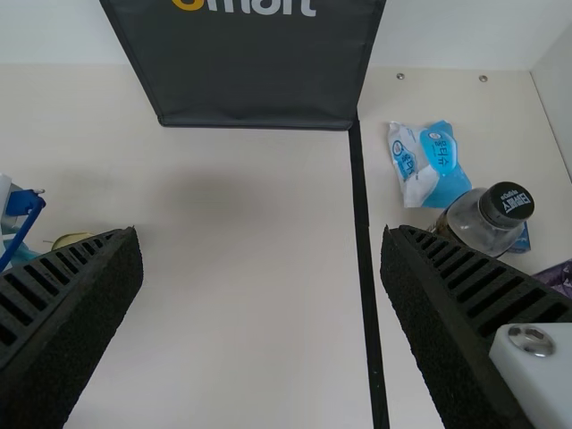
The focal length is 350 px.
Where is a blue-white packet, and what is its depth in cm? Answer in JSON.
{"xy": [428, 165], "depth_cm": 43.9}
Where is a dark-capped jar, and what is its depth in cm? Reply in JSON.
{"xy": [487, 219], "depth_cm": 31.6}
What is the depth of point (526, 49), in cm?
56.2
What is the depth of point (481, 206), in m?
0.319
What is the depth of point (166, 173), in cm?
50.3
